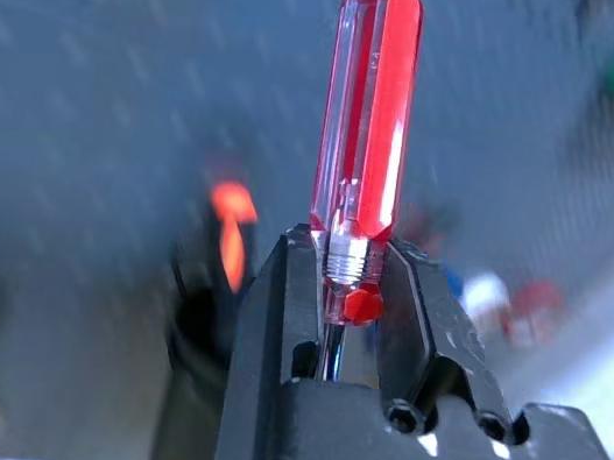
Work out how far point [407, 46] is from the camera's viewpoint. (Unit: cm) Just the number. 11.6
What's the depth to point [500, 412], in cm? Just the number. 7.4
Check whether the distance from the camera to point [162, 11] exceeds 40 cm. no
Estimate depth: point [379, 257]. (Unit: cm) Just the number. 12.1
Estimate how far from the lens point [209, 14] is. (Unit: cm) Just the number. 18.4
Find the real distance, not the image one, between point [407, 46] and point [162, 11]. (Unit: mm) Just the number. 107
